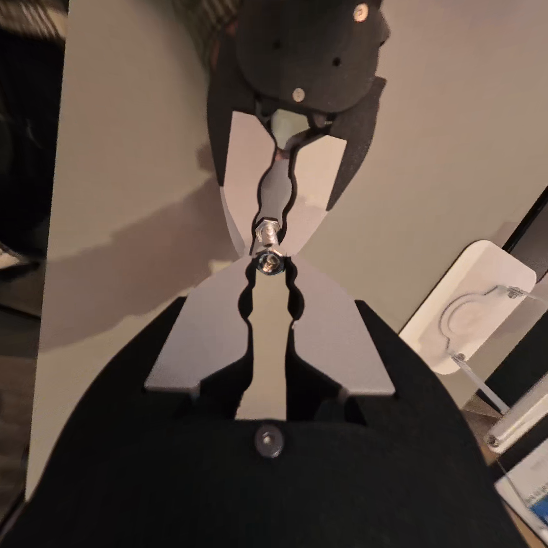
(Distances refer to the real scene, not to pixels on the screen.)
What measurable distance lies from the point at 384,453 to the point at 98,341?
1.270ft

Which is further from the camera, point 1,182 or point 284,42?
point 1,182

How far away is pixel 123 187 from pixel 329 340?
0.938ft

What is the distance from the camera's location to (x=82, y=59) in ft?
0.718

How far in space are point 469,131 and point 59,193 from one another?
480mm

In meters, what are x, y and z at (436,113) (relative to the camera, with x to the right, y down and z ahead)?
(0.190, -0.188, 0.283)

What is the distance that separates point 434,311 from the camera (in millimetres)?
390

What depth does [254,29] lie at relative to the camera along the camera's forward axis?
0.376 feet

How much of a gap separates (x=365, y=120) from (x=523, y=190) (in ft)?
1.181

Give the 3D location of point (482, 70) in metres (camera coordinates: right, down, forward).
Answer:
(0.234, -0.230, 0.273)

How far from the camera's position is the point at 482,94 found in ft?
0.926

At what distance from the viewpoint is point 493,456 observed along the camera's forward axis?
280 millimetres

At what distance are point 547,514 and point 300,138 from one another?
42.3 cm

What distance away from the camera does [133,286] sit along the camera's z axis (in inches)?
11.96

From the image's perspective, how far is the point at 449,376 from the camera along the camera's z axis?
0.462 meters

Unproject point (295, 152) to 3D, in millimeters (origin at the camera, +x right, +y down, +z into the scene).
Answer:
(13, -70, 139)

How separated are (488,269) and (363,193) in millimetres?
249

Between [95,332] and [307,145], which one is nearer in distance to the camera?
[307,145]

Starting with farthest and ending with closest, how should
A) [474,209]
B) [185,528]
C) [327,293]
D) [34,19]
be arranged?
1. [474,209]
2. [34,19]
3. [327,293]
4. [185,528]

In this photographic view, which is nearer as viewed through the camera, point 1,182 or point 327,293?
point 327,293

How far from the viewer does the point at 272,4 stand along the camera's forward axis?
0.365 feet

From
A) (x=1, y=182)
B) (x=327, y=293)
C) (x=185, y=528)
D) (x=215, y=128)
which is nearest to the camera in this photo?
(x=185, y=528)

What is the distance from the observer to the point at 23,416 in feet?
3.996
